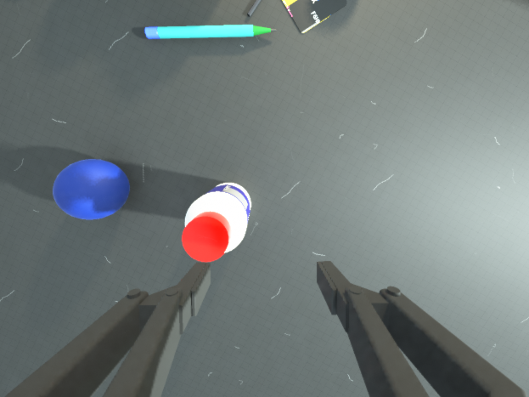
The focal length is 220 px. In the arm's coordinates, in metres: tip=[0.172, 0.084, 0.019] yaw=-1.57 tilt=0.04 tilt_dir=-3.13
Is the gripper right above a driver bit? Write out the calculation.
Driver bit: pixel (257, 2)
Going straight down, the gripper lands at: (262, 213)
Error right in the image ~ -0.004 m
Error up in the image ~ 0.214 m
Image right, in the arm's axes = (cos(yaw), sin(yaw)) = (cos(-1.57), sin(-1.57)) = (0.001, -1.000)
Image up, in the arm's axes = (-sin(yaw), cos(yaw)) = (1.000, 0.001)
Move = error right * image right + error up * image up = -0.004 * (0.001, -1.000) + 0.214 * (1.000, 0.001) = (0.214, 0.004) m
Goal = tip + move = (0.172, 0.084) + (0.214, 0.004) = (0.386, 0.088) m
Length of the move = sqrt(0.214**2 + 0.004**2) = 0.214 m
Lined up (within 0.02 m)? 0.214 >= 0.02, so no
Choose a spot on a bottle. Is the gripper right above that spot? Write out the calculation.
Bottle: pixel (216, 222)
Going straight down, the gripper lands at: (262, 213)
Error right in the image ~ -0.030 m
Error up in the image ~ 0.022 m, ignoring height (the point only appears below the landing spot because of the viewpoint)
Image right, in the arm's axes = (cos(yaw), sin(yaw)) = (cos(-1.57), sin(-1.57)) = (0.001, -1.000)
Image up, in the arm's axes = (-sin(yaw), cos(yaw)) = (1.000, 0.001)
Move = error right * image right + error up * image up = -0.030 * (0.001, -1.000) + 0.022 * (1.000, 0.001) = (0.022, 0.030) m
Goal = tip + move = (0.172, 0.084) + (0.022, 0.030) = (0.194, 0.114) m
Length of the move = sqrt(0.022**2 + 0.030**2) = 0.037 m
Lined up (within 0.02 m)? 0.037 >= 0.02, so no
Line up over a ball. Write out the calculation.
Ball: pixel (91, 189)
Going straight down, the gripper lands at: (262, 213)
Error right in the image ~ -0.144 m
Error up in the image ~ 0.037 m
Image right, in the arm's axes = (cos(yaw), sin(yaw)) = (cos(-1.57), sin(-1.57)) = (0.001, -1.000)
Image up, in the arm's axes = (-sin(yaw), cos(yaw)) = (1.000, 0.001)
Move = error right * image right + error up * image up = -0.144 * (0.001, -1.000) + 0.037 * (1.000, 0.001) = (0.037, 0.144) m
Goal = tip + move = (0.172, 0.084) + (0.037, 0.144) = (0.209, 0.228) m
Length of the move = sqrt(0.037**2 + 0.144**2) = 0.149 m
Lined up before moving (within 0.02 m)? 0.149 >= 0.02, so no
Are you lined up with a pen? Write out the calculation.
Pen: pixel (205, 31)
Going straight down, the gripper lands at: (262, 213)
Error right in the image ~ -0.054 m
Error up in the image ~ 0.183 m
Image right, in the arm's axes = (cos(yaw), sin(yaw)) = (cos(-1.57), sin(-1.57)) = (0.001, -1.000)
Image up, in the arm's axes = (-sin(yaw), cos(yaw)) = (1.000, 0.001)
Move = error right * image right + error up * image up = -0.054 * (0.001, -1.000) + 0.183 * (1.000, 0.001) = (0.183, 0.054) m
Goal = tip + move = (0.172, 0.084) + (0.183, 0.054) = (0.355, 0.138) m
Length of the move = sqrt(0.183**2 + 0.054**2) = 0.191 m
Lined up (within 0.02 m)? 0.191 >= 0.02, so no
